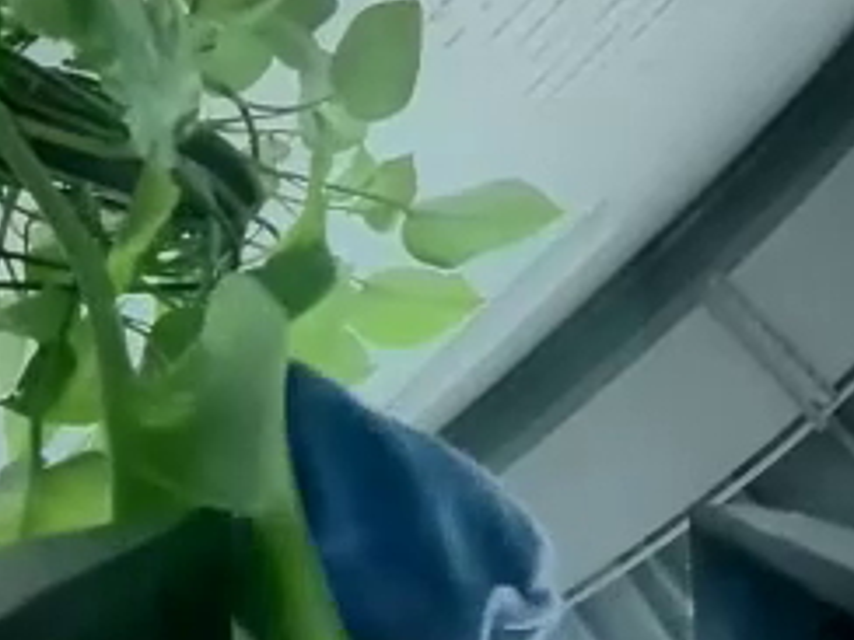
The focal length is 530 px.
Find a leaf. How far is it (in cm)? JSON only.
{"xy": [449, 232], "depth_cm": 52.9}
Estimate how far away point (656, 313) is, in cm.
223.7
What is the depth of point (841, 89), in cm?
196.0
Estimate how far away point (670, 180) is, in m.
1.891
